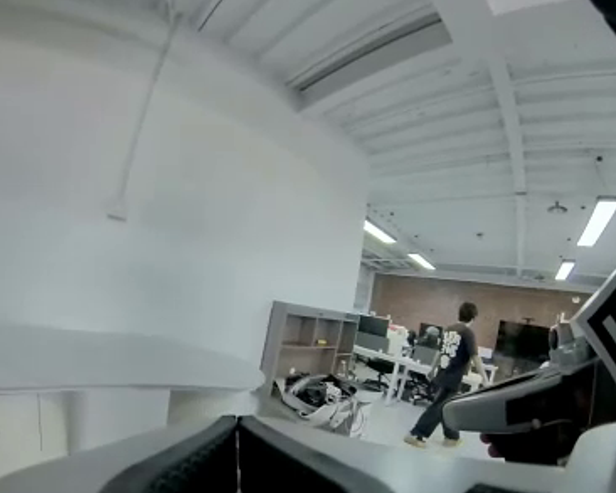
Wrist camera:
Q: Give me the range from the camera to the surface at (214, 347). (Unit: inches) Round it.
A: 50 inches.
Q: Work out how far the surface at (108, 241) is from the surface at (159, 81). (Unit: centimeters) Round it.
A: 91 centimeters.
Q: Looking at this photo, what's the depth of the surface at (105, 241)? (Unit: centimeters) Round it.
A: 89 centimeters.
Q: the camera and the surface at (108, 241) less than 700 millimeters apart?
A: No.
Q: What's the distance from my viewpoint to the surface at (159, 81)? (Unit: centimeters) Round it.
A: 112 centimeters.
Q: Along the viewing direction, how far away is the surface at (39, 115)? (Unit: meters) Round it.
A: 0.68 meters.
